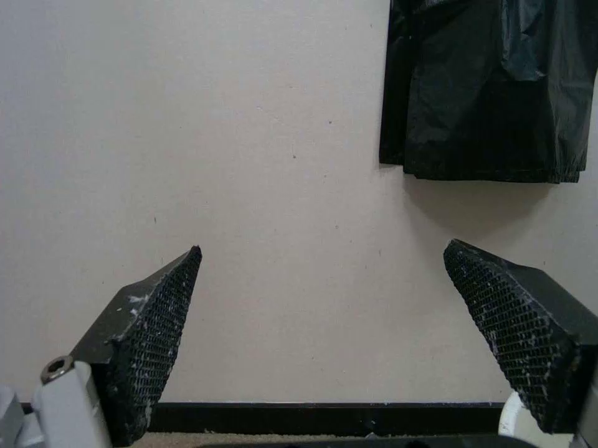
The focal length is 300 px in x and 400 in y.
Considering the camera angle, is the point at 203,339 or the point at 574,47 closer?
the point at 574,47

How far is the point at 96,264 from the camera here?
0.591 m

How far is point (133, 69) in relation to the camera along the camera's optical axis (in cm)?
51.3

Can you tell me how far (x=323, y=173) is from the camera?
522 millimetres

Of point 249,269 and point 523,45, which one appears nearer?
point 523,45

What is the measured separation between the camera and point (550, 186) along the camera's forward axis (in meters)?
0.496

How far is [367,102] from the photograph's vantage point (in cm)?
49.3

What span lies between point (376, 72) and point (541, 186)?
12.23 inches

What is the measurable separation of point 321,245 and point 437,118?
0.792 feet

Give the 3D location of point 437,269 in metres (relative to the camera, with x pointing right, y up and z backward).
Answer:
(0.249, -0.056, -0.538)

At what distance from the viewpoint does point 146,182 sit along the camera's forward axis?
1.804 ft

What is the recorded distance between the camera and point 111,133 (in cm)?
53.7

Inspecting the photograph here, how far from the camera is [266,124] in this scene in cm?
51.4

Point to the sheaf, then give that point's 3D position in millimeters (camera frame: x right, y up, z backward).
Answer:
(485, 93), at (249, 134, -397)

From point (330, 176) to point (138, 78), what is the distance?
1.158 feet

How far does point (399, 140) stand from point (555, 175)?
0.695ft

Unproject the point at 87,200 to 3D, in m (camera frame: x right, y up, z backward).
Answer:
(-0.397, 0.038, -0.566)
